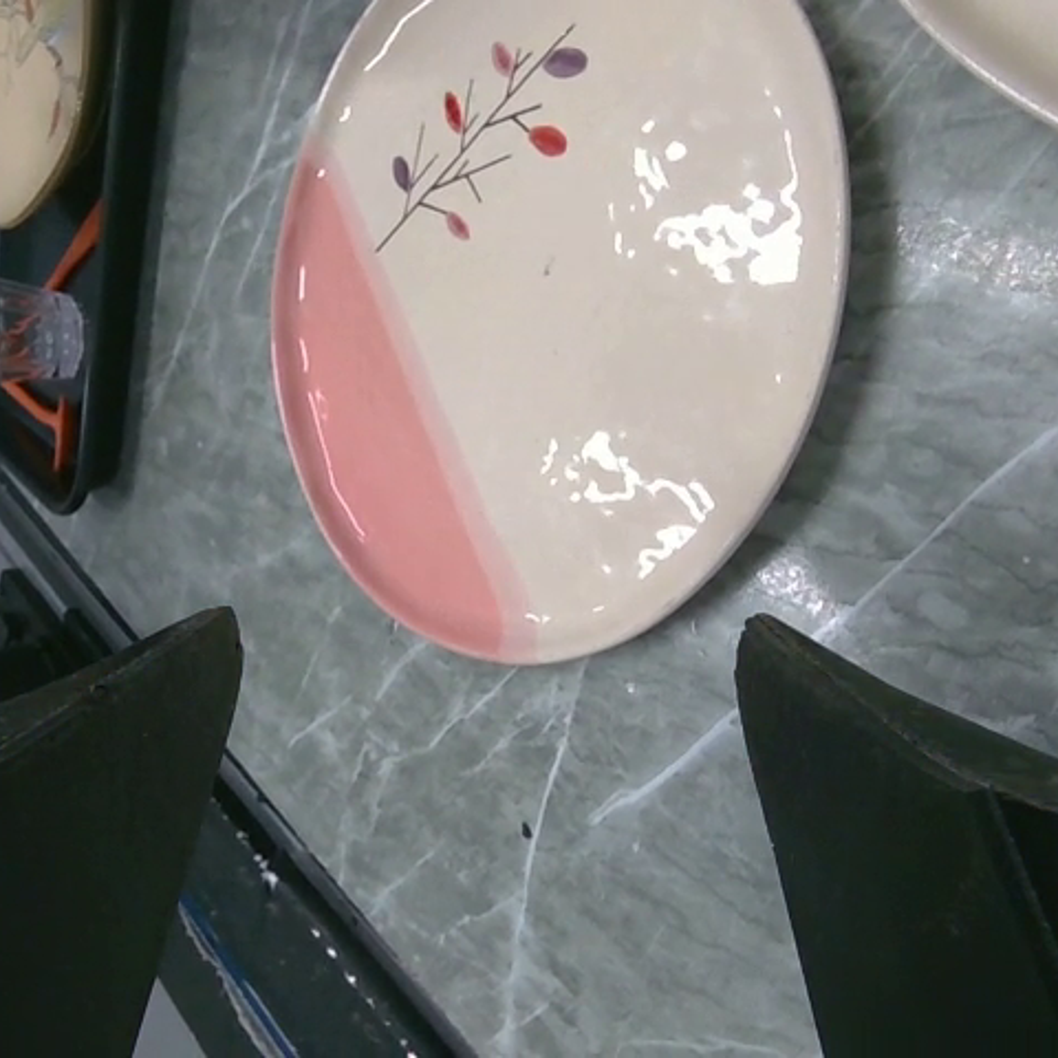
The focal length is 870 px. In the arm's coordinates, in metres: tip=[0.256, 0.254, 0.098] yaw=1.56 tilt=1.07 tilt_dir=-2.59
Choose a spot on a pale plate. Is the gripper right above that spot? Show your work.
Pale plate: pixel (556, 292)
Where the gripper would land: (739, 591)
Gap right in the picture: about -0.049 m
Gap up in the picture: about 0.077 m
Picture right, in the arm's axes = (cos(yaw), sin(yaw)) = (cos(1.56), sin(1.56)) = (0.011, 1.000)
Picture up, in the arm's axes = (-sin(yaw), cos(yaw)) = (-1.000, 0.011)
Move = gap right * picture right + gap up * picture up = -0.049 * (0.011, 1.000) + 0.077 * (-1.000, 0.011) = (-0.078, -0.048) m
Target = tip + move = (0.256, 0.254) + (-0.078, -0.048) = (0.178, 0.206) m
Distance to move = sqrt((-0.078)^2 + (-0.048)^2) = 0.092 m
Lined up (within 0.02 m)? 0.092 >= 0.02, so no
